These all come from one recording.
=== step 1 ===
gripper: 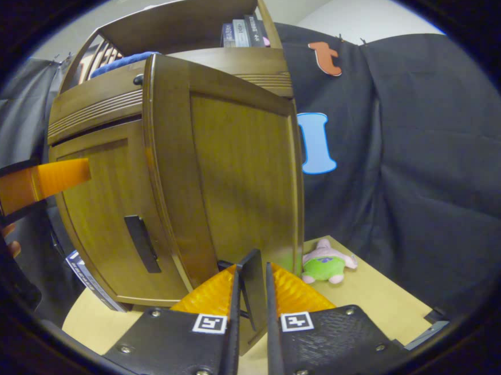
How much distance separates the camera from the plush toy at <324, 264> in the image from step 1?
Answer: 19.8 inches.
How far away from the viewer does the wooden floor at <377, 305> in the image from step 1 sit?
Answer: 12.6 inches from the camera.
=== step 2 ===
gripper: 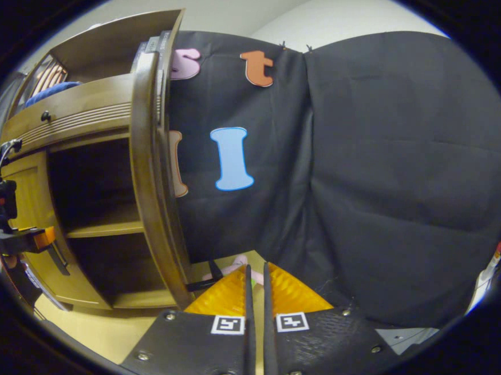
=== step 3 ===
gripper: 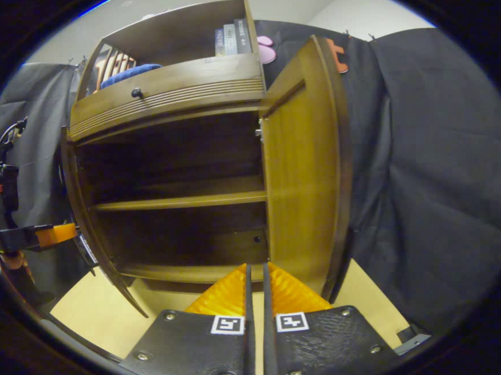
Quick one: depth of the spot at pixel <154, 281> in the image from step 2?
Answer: Estimated at 17.1 inches.
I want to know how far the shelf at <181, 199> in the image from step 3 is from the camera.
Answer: That's 15.4 inches.
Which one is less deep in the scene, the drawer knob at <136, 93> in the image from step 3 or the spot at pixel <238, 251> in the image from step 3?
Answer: The drawer knob at <136, 93> in the image from step 3 is closer.
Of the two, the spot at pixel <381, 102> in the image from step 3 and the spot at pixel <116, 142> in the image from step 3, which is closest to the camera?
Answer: The spot at pixel <116, 142> in the image from step 3, I think.
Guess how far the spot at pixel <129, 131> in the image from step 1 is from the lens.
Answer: Close to 9.4 inches.
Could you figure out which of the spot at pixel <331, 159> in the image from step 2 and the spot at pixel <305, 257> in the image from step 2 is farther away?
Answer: The spot at pixel <305, 257> in the image from step 2 is the more distant one.
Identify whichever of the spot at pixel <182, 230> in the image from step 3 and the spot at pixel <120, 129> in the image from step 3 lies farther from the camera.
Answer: The spot at pixel <182, 230> in the image from step 3 is the more distant one.
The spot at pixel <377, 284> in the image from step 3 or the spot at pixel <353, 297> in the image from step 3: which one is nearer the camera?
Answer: The spot at pixel <353, 297> in the image from step 3 is the nearer one.
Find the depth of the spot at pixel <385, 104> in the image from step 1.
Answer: Roughly 26.4 inches from the viewpoint.
